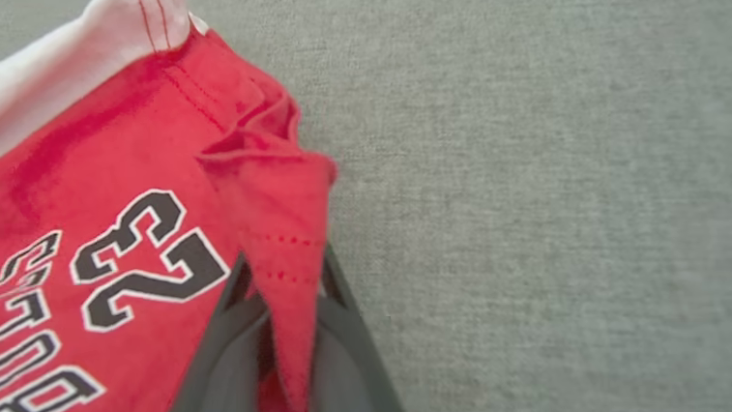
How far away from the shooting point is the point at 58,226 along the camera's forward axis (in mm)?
115

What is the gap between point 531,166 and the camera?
0.134 metres

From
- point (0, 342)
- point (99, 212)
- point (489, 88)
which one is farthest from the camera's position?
point (489, 88)

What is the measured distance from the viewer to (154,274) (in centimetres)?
10.2

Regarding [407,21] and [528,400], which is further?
[407,21]

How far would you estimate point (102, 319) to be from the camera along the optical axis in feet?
0.309

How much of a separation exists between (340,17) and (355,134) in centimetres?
5.9

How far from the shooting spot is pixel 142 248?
0.107 meters

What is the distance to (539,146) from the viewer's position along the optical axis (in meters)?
0.137

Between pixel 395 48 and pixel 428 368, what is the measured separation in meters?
0.104

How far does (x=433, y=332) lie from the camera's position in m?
0.112

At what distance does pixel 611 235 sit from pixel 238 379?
3.70 inches

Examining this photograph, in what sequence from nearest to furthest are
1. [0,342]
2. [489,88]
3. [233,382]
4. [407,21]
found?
[233,382] → [0,342] → [489,88] → [407,21]

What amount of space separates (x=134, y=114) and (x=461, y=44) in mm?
107

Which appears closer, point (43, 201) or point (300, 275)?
point (300, 275)

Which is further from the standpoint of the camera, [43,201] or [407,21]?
[407,21]

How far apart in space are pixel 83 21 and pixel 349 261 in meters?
0.104

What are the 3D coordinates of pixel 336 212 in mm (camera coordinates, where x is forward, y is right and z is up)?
(129, -8, -2)

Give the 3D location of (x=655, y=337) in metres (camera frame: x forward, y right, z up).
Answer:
(0.110, 0.058, -0.027)

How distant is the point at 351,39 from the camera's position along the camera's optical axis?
0.555 ft

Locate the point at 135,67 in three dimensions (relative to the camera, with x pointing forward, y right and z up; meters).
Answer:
(0.142, -0.073, 0.045)

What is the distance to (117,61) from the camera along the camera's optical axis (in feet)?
0.454

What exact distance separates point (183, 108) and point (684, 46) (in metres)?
0.147
